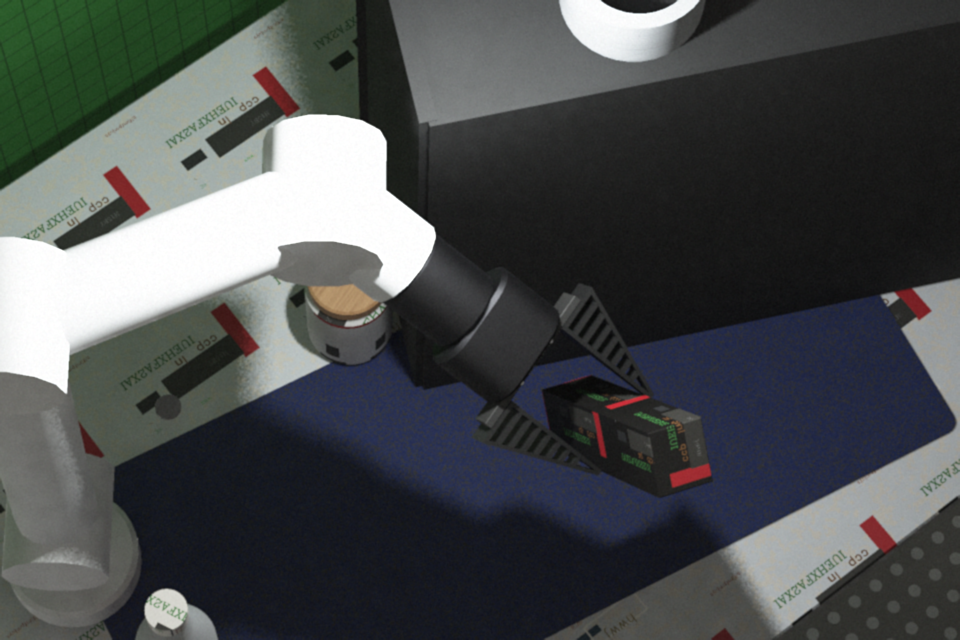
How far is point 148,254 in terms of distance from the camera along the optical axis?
66.94 inches

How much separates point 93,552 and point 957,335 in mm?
739

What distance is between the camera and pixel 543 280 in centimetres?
207.6

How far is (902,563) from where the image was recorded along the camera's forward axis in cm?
294.9

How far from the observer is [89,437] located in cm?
222.6

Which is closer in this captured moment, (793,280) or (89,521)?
(89,521)

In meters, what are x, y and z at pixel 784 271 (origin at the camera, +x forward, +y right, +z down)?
(2.180, 0.241, -0.038)

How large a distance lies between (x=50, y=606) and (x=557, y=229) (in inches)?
19.94

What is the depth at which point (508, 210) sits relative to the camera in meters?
1.933

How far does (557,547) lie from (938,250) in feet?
1.276

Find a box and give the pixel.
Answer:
[630, 435]

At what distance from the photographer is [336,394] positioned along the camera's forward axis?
2.242 m

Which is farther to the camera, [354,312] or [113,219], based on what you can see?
[113,219]

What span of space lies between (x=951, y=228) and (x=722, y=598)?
0.345 meters

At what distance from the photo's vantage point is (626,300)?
215.9cm

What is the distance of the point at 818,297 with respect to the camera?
2.257m

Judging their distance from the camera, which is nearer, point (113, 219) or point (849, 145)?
point (849, 145)

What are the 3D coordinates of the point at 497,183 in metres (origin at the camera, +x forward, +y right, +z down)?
(1.884, 0.012, -0.093)
